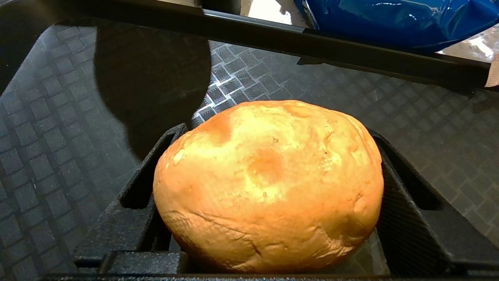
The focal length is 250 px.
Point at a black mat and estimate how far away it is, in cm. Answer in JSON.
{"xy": [58, 136], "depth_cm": 13.1}
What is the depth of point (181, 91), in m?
0.15
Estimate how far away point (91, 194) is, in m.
0.12
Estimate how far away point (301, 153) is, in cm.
6.7
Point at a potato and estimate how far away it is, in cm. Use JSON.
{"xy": [269, 183], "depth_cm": 6.3}
